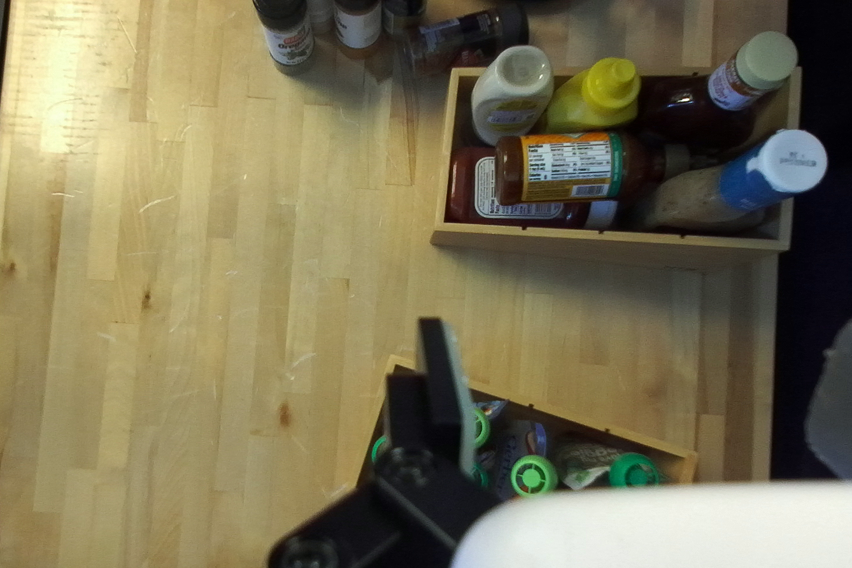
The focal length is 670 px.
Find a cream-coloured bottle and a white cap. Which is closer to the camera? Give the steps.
Cream-coloured bottle: at (511, 94), depth ≈ 50.3 cm
White cap: at (766, 60), depth ≈ 43.3 cm
Comparison: 43.3 < 50.3
Answer: white cap
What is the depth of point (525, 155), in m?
0.529
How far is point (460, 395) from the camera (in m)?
0.133
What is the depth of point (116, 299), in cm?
64.3
